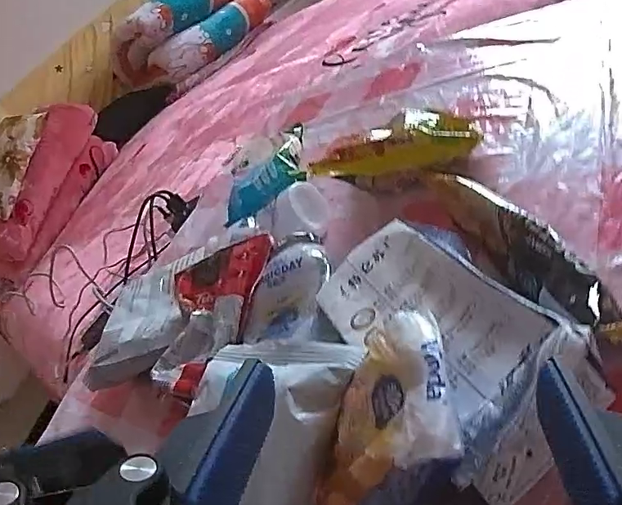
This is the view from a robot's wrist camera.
camera to the spot at (494, 27) distance pls
I need it in cm.

roughly 41.3 centimetres

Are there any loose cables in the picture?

Yes, there are.

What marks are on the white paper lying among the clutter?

It has lines of dark handwriting on it.

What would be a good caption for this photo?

A gripper reaches toward a jumble of packets, wrappers and a bottle on a pink covering.

What's the depth of the yellow snack bag seen at (382, 419) in this frame, in cm?

roughly 14.0 centimetres

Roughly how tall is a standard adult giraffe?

An adult giraffe usually stands about 4.3 to 5.7 metres tall.

